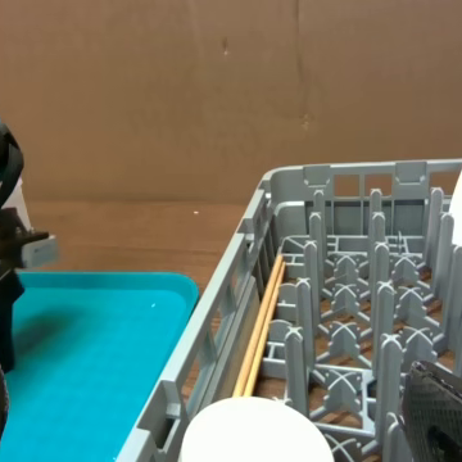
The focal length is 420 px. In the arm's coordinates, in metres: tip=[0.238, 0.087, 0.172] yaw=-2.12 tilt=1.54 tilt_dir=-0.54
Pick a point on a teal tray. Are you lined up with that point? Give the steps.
Teal tray: pixel (99, 321)
Where the gripper would land if lowered straight down: below the image
Error right in the image ≈ -0.139 m
Error up in the image ≈ 0.276 m
Image right, in the arm's axes = (cos(yaw), sin(yaw)) = (cos(-2.12), sin(-2.12)) = (-0.522, -0.853)
Image up, in the arm's axes = (-sin(yaw), cos(yaw)) = (0.853, -0.522)
Move = error right × image right + error up × image up = -0.139 × (-0.522, -0.853) + 0.276 × (0.853, -0.522) = (0.308, -0.026) m
Target = tip + move = (0.238, 0.087) + (0.308, -0.026) = (0.546, 0.061) m
Distance to move = √(0.308² + (-0.026)²) = 0.309 m
Lined up (within 0.02 m)? 0.309 ≥ 0.02, so no
